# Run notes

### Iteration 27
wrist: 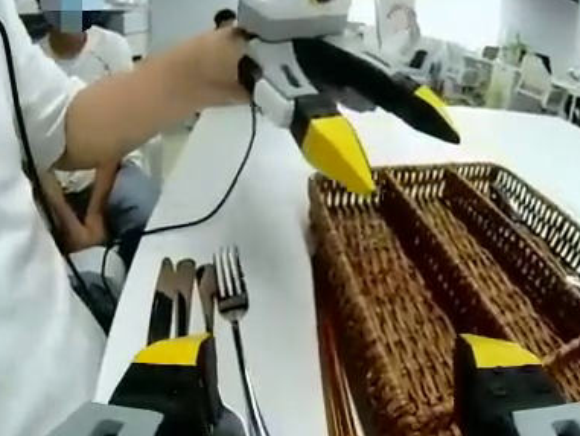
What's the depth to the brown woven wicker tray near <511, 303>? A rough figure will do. 215 millimetres.
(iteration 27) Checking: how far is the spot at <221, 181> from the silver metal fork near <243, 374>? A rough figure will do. 279 millimetres.

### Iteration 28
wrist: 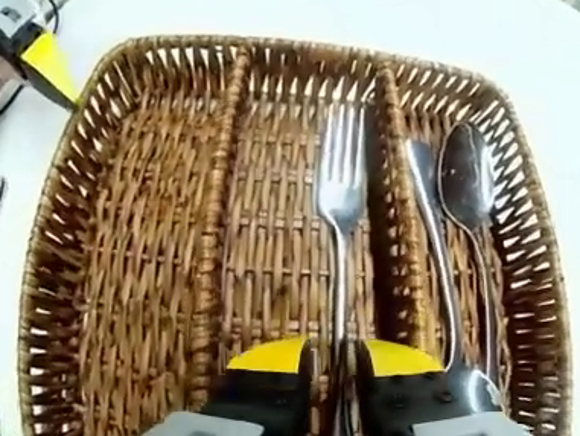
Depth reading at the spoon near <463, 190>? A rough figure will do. 160 millimetres.
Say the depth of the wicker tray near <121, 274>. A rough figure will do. 148 millimetres.
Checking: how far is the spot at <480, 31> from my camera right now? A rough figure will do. 257 millimetres.
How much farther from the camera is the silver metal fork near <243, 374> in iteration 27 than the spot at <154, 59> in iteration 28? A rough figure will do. 30 millimetres.
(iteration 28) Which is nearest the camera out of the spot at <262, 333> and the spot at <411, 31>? The spot at <262, 333>.
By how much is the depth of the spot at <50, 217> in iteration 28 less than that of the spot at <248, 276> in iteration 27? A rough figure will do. 153 millimetres.
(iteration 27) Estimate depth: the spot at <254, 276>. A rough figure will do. 274 millimetres.
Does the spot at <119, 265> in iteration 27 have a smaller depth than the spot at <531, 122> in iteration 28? No.
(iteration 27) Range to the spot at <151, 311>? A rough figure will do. 237 millimetres.
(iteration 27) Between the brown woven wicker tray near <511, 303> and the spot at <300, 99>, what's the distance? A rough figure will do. 230 millimetres.
